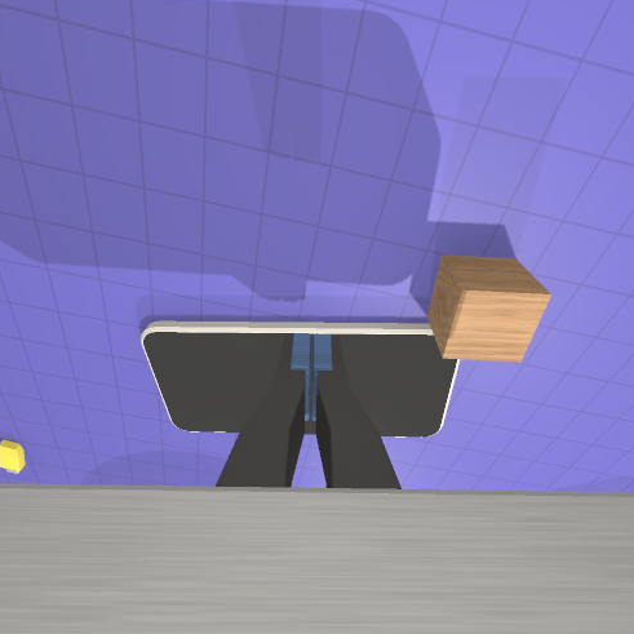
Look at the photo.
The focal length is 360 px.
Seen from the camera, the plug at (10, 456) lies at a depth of 9.4 inches.
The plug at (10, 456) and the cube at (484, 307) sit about 12.0 inches from each other.
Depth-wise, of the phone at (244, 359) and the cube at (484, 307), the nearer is the cube.
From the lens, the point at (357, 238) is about 5.9 inches away.
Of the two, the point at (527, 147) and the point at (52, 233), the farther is the point at (52, 233).
